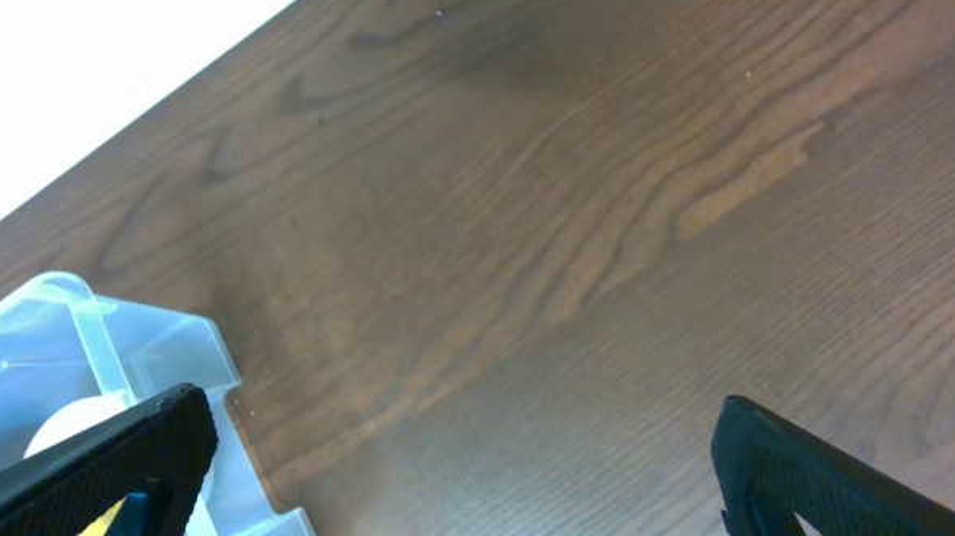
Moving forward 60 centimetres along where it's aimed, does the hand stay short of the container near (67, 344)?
No.
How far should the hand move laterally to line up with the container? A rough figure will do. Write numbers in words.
Twenty-seven centimetres left.
